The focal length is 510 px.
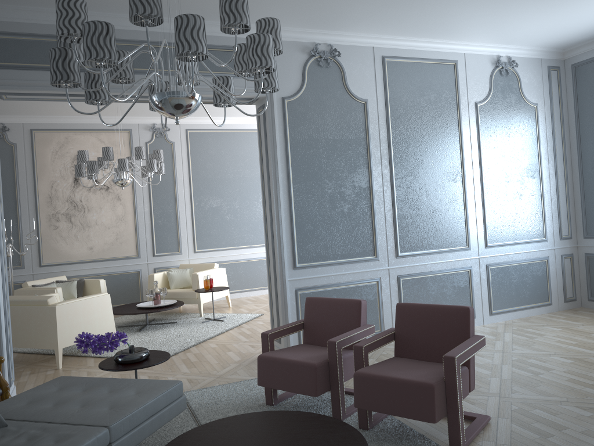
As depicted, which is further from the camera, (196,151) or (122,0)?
(196,151)

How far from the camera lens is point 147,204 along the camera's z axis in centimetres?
738

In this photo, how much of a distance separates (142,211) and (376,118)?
13.4 ft

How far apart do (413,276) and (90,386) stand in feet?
9.72

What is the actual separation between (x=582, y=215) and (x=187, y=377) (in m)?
4.32

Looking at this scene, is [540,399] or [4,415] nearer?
[4,415]

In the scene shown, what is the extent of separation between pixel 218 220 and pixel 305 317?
4493 mm

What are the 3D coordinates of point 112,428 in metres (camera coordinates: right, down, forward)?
(-0.77, 0.89, 2.15)

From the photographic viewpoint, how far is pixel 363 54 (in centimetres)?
461

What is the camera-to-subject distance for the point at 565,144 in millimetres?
5482

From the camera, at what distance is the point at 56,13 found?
1.94 metres

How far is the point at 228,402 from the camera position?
3330 mm

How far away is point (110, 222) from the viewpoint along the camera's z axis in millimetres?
7189

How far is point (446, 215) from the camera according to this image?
16.1ft

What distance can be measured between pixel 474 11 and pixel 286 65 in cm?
159

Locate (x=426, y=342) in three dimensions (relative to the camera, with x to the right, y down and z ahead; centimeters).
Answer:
(73, 73, 291)

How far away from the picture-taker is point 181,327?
231 inches

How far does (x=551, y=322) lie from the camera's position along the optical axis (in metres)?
4.95

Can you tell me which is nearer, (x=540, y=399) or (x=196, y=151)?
(x=540, y=399)

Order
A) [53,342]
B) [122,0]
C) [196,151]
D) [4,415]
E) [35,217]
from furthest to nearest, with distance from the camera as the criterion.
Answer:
[196,151] → [35,217] → [53,342] → [122,0] → [4,415]

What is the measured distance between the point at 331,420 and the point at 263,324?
11.3ft

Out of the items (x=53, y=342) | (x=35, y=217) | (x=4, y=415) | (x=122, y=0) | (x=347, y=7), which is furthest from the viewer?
(x=35, y=217)

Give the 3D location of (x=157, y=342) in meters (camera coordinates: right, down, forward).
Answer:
(-1.41, 1.29, 5.19)
